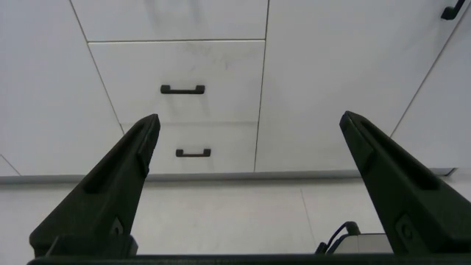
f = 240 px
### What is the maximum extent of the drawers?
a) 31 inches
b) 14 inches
b

